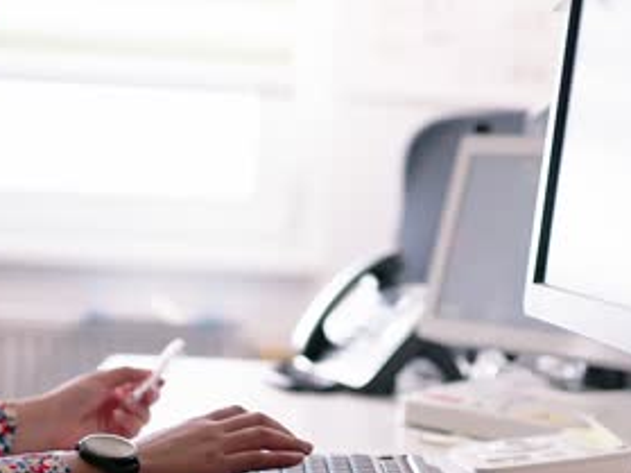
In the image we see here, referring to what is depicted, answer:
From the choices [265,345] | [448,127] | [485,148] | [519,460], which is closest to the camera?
[519,460]

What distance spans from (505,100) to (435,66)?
0.18 meters

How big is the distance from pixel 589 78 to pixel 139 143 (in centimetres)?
228

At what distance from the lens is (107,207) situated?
10.8 feet

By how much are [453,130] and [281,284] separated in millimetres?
761

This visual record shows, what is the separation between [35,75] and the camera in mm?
3259

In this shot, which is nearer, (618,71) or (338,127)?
(618,71)

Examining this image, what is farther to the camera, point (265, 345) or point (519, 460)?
point (265, 345)

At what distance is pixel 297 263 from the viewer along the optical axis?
10.6 ft

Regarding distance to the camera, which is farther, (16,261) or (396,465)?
(16,261)

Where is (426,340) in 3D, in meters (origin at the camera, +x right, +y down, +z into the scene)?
(0.16, 0.15, 1.95)

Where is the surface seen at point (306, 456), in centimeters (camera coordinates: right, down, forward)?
(-1, 17, 110)

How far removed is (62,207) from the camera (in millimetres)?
3298

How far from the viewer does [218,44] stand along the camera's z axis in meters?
3.28

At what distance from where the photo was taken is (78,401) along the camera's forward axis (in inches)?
56.6

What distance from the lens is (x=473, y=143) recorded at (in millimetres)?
2001

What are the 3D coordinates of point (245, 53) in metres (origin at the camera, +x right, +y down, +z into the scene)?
(-0.16, -0.43, 3.29)

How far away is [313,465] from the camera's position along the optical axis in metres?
1.15

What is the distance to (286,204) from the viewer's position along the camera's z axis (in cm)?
334

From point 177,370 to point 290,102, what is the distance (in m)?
1.34

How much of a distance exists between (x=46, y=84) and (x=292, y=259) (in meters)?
0.71

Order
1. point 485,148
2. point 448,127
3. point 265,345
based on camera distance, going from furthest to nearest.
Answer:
point 265,345, point 448,127, point 485,148

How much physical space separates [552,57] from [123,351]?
1191 mm
